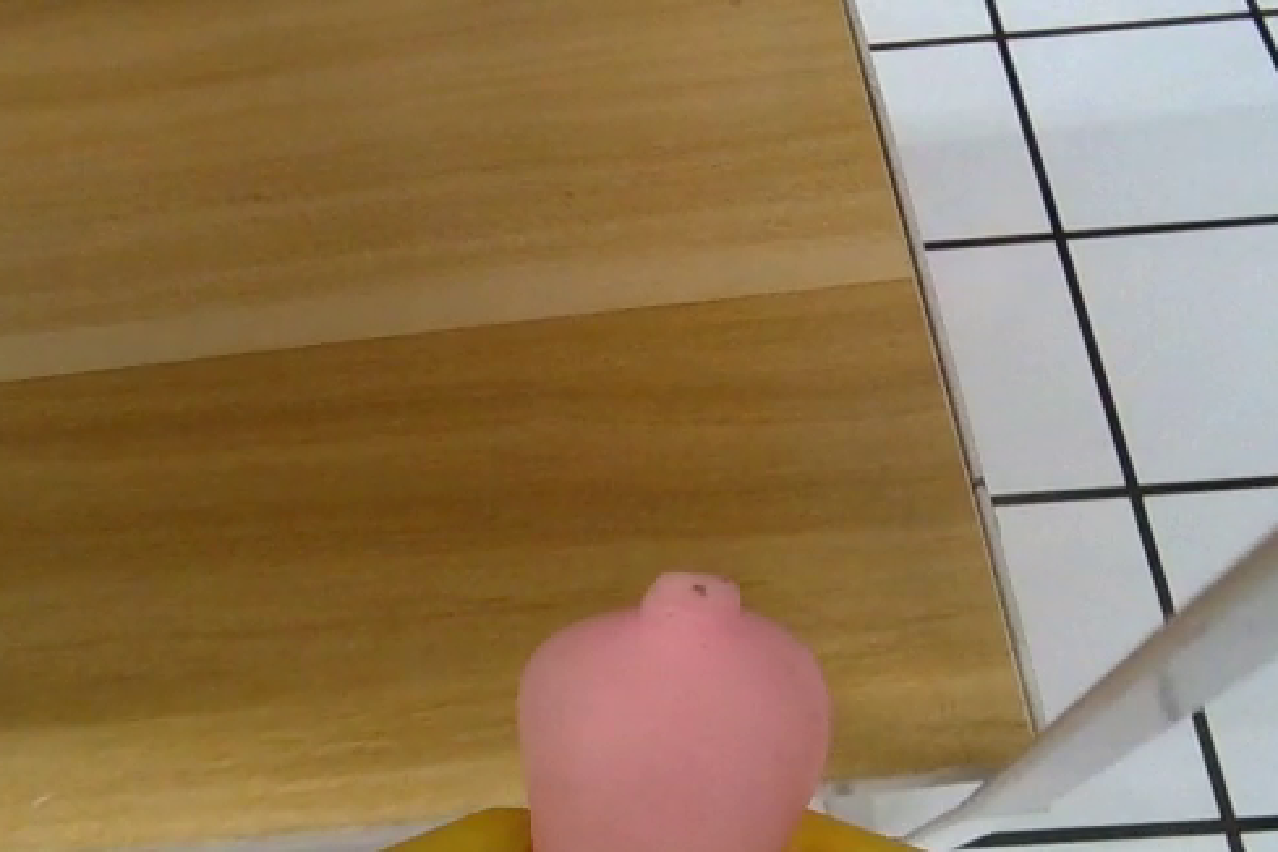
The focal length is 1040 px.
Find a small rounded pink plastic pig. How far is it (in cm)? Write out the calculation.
Pixel: (675, 712)
Edges: (532, 834), (788, 838)
Span in the image = sqrt((788 - 532)**2 + (838 - 834)**2) = 256 px
True span ~ 2.0 cm
Depth = focal length * true span / span in the image = 1040 * 2.0 / 256 = 8.1 cm
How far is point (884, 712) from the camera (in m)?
0.136
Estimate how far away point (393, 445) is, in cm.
16.0
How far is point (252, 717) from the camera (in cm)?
14.2
